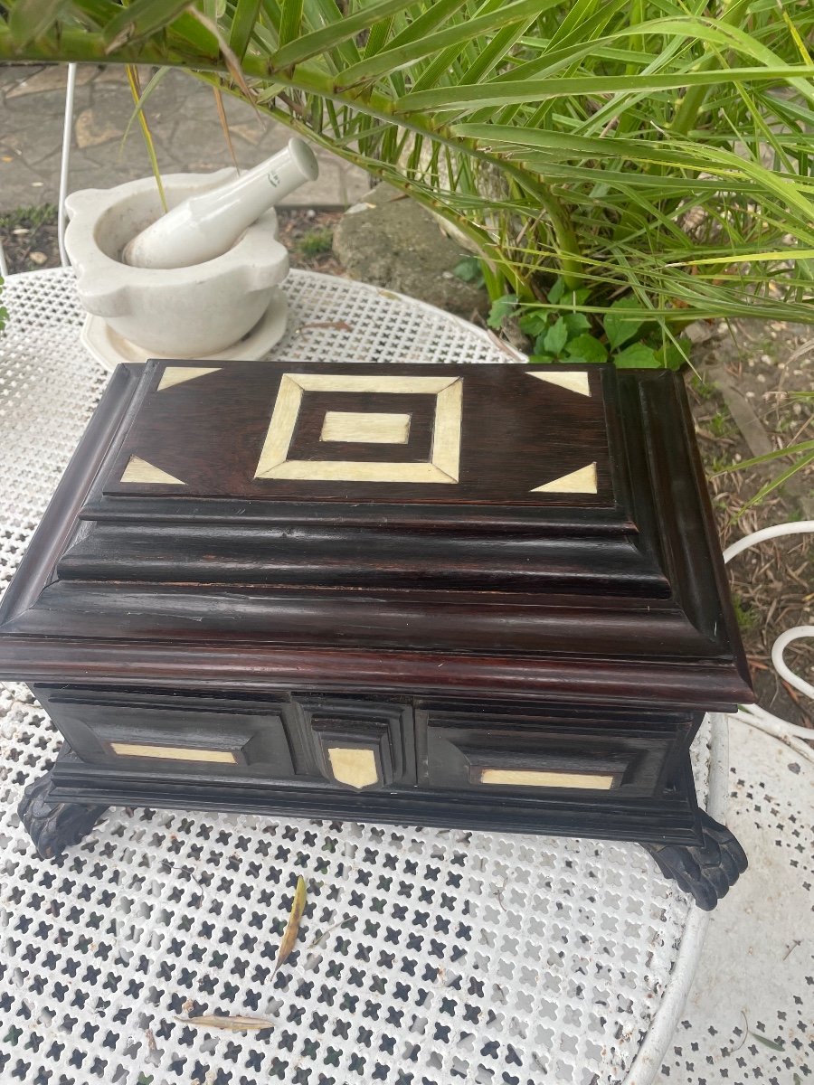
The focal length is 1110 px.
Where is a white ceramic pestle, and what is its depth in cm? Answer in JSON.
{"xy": [222, 212], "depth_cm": 81.8}
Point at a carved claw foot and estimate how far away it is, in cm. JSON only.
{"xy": [704, 863], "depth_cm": 70.1}
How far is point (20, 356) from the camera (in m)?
0.93
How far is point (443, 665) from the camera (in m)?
0.60
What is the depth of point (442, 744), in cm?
66.5
